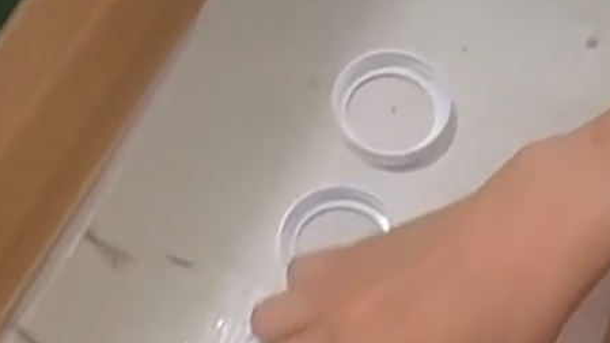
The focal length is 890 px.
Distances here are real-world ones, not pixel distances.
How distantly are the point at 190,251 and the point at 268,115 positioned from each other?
2.74 inches

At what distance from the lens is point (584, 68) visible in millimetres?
424

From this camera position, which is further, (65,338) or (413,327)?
(65,338)

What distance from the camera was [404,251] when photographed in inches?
12.13

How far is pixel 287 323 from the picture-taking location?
1.075 feet

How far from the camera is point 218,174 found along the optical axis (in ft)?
1.313

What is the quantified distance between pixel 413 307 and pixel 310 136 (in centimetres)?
13.6

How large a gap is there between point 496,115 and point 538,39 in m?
0.050

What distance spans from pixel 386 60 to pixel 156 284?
146 millimetres

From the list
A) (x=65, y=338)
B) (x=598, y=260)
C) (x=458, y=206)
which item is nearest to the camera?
(x=598, y=260)

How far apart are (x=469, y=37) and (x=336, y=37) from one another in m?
0.065

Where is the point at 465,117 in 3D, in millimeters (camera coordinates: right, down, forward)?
(76, -26, 414)

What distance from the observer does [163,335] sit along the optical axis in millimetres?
382

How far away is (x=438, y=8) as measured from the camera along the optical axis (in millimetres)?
434

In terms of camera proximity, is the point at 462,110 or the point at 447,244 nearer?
the point at 447,244

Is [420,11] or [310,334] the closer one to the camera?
[310,334]

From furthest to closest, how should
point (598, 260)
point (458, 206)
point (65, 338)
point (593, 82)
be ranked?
1. point (593, 82)
2. point (65, 338)
3. point (458, 206)
4. point (598, 260)

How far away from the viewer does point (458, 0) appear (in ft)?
1.436

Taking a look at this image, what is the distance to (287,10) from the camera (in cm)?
42.1

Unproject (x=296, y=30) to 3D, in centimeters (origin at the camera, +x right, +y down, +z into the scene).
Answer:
(-0.4, -6.6, 41.8)

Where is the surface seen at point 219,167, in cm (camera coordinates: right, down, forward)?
(-3.8, -0.2, 40.1)

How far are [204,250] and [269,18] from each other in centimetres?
11.1

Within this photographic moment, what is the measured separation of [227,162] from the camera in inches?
15.85
